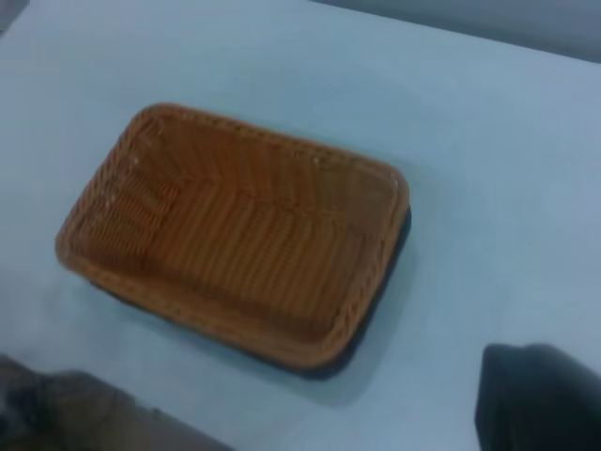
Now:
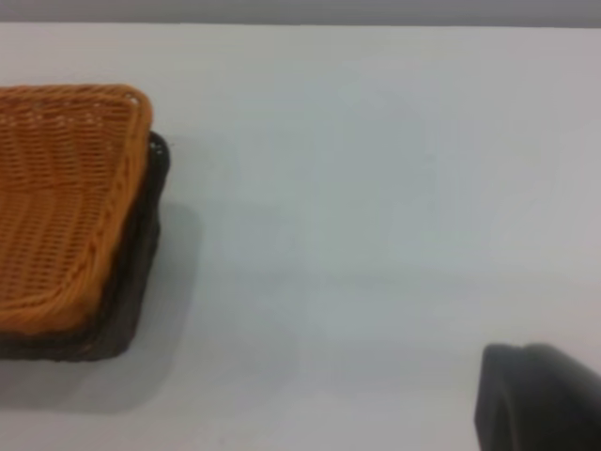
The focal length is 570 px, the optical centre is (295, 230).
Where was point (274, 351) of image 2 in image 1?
[450, 422]
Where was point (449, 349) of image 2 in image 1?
out of view
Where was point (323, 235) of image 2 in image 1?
[519, 330]
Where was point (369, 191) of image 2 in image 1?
[575, 299]
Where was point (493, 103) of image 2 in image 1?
out of view
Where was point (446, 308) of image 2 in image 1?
out of view
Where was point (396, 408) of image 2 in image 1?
out of view
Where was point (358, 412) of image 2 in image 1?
out of view
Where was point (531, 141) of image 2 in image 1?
out of view
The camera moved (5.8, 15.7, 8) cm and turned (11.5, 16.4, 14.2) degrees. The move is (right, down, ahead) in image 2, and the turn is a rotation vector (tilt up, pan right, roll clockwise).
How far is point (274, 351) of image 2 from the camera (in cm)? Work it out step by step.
In image 1: (450, 422)
Lens distortion: small
Corrected for the turn = (450, 422) rotated by (-11.5, -16.4, -14.2) degrees = (348, 520)
Shift in y = 520 − 351 = 169 px
Pixels from centre = 520 − 230 = 290 px
Depth = (focal length × move down − pixels from centre × move ahead) ÷ shift = (570 × 15.7 − 290 × 8) ÷ 169 = (8949 − 2320) ÷ 169 = 6629 ÷ 169 = 39.2 cm
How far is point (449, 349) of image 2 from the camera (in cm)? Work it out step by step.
In image 1: out of view, so can't triangulate
Depth ≈ 38.7 cm
